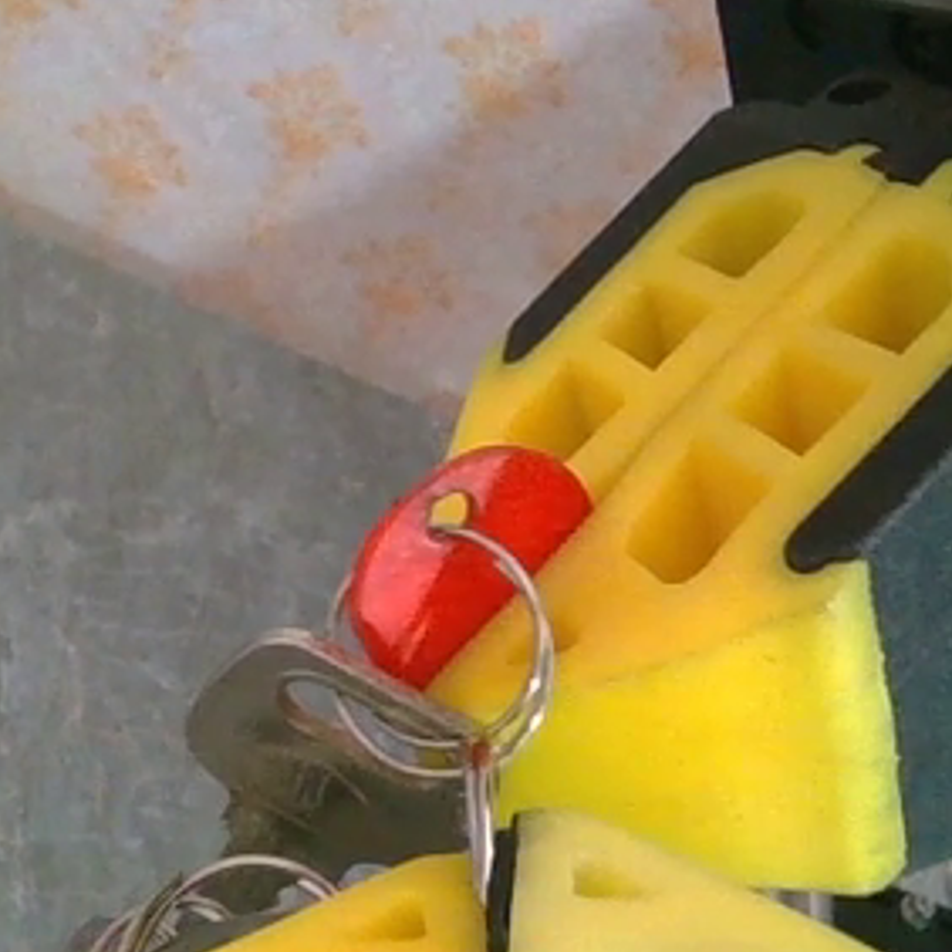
Tell me how far into the scene the red key sits, measured from the camera. Spell it out.
Four inches
The red key less wide than 1.1 inches?
Yes
